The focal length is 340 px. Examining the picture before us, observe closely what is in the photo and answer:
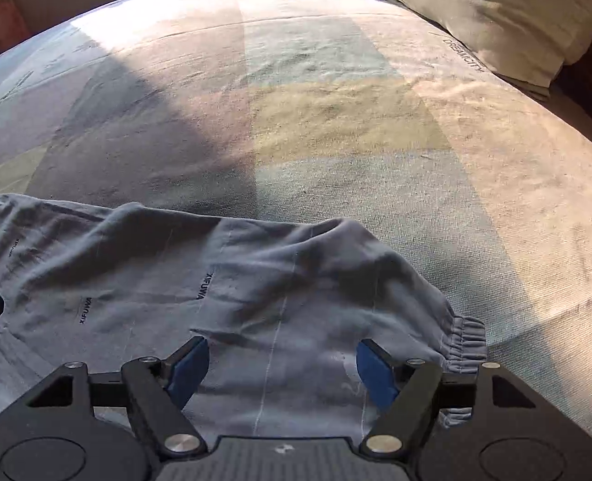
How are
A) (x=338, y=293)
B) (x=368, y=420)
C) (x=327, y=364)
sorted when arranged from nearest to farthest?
(x=368, y=420), (x=327, y=364), (x=338, y=293)

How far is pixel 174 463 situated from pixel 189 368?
58mm

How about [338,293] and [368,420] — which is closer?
[368,420]

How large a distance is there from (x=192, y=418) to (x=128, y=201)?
0.167 metres

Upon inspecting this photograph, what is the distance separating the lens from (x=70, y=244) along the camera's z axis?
0.213m

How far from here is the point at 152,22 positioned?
0.549 metres

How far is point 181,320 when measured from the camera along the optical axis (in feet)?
0.593

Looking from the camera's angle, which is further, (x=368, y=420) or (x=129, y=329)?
(x=129, y=329)

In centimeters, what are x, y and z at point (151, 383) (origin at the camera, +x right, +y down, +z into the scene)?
(-3.6, 3.6, 7.5)

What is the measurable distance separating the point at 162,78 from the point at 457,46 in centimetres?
42.3

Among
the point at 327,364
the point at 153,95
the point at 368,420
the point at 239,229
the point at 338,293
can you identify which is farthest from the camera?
the point at 153,95

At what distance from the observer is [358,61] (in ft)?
1.193

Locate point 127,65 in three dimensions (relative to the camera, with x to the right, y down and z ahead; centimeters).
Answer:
(-23.8, -25.8, 40.3)

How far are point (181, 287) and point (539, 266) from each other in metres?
0.242

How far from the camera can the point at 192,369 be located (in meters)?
0.105

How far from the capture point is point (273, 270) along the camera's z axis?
19.7 cm

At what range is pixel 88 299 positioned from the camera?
0.188 m

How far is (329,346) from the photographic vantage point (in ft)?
0.558

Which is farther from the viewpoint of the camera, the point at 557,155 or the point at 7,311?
the point at 557,155

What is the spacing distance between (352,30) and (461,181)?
0.329m

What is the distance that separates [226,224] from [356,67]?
0.850 ft

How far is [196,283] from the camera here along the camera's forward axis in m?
0.195

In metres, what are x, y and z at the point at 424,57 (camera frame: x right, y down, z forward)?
(0.171, -0.244, 0.383)
